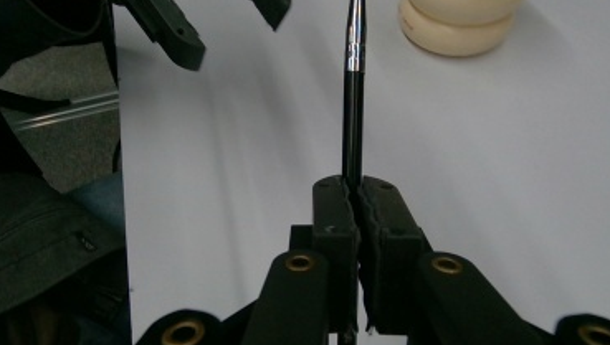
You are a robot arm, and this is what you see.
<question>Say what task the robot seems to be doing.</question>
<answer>Holding or moving a brush</answer>
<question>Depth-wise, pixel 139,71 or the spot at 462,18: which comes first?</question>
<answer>the spot at 462,18</answer>
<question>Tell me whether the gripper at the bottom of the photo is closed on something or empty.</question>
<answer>The gripper is closed on a thin black handle.</answer>
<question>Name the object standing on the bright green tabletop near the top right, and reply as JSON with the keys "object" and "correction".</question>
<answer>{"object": "a rounded cream-coloured object with a groove around it", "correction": "The tabletop is white or pale grey, not bright green."}</answer>
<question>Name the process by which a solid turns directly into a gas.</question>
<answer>Sublimation</answer>
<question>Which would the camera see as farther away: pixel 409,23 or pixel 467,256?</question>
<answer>pixel 409,23</answer>
